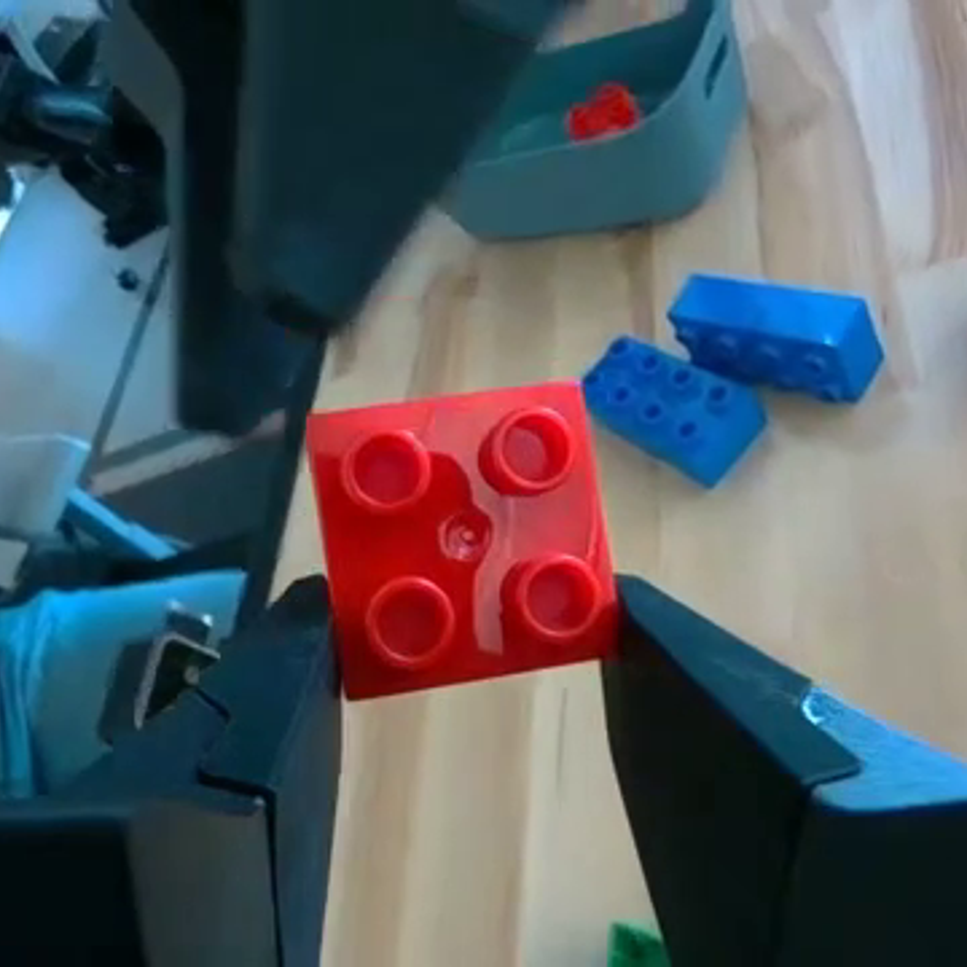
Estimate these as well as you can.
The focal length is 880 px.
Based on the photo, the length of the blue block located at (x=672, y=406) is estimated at 0.063 meters.
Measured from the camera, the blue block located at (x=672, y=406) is 0.304 meters away.
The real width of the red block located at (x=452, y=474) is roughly 0.030 meters.
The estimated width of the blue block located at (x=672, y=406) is 0.033 meters.
